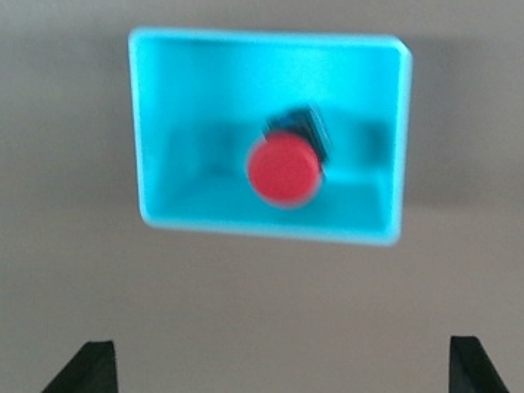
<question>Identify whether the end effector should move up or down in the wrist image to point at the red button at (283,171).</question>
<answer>up</answer>
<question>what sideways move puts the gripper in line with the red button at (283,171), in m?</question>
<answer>left by 0.010</answer>
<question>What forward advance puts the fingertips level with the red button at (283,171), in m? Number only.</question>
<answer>0.132</answer>
